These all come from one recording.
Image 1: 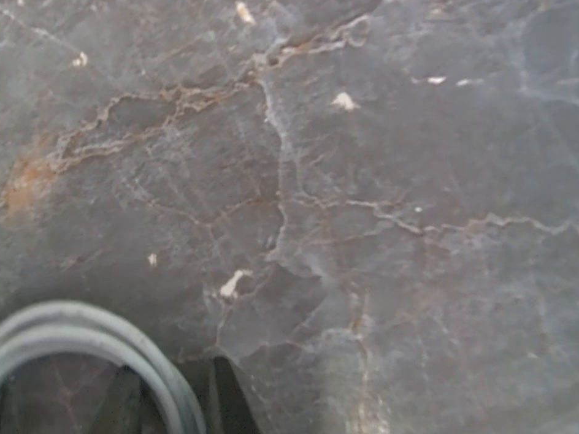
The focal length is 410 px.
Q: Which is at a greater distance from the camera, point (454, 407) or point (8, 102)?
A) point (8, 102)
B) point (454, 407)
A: B
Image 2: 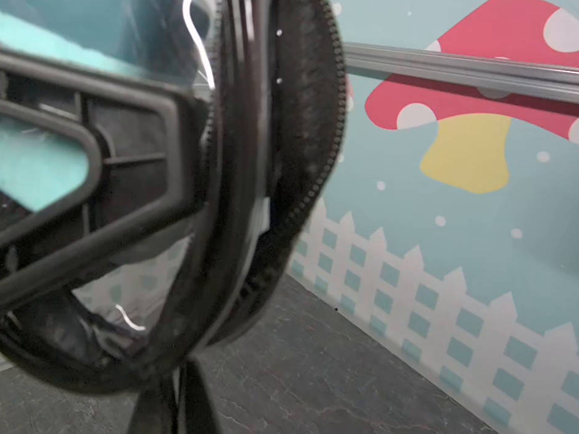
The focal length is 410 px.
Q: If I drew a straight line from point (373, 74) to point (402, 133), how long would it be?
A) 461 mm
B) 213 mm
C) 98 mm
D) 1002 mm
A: C
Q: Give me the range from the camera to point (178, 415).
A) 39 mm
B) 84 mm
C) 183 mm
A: B
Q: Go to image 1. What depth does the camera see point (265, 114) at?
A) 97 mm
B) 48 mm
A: A
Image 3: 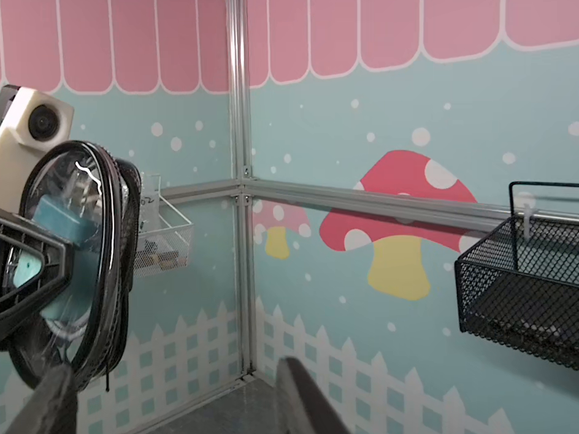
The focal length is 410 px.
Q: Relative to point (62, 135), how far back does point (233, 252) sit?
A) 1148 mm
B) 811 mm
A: B
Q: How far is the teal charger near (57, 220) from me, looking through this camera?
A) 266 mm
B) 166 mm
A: B
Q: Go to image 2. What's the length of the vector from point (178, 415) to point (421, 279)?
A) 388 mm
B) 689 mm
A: B
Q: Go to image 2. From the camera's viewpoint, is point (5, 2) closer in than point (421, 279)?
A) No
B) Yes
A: B
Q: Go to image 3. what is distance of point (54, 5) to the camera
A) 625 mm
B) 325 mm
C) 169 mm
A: A
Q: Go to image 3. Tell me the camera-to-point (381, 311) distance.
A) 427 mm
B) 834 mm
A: B
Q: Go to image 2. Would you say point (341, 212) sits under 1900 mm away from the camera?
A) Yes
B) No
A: A
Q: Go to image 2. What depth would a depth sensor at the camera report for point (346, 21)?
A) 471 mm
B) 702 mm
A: B
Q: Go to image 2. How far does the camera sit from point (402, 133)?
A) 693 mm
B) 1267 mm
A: A
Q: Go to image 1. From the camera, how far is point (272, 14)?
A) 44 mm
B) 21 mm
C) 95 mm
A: C
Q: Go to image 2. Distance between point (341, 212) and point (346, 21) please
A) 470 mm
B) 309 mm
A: B
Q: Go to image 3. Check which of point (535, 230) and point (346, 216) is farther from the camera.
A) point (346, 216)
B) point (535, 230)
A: A
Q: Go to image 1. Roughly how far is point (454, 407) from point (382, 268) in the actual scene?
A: 33 mm
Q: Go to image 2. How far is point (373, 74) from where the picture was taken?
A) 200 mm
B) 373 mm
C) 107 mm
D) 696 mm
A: D
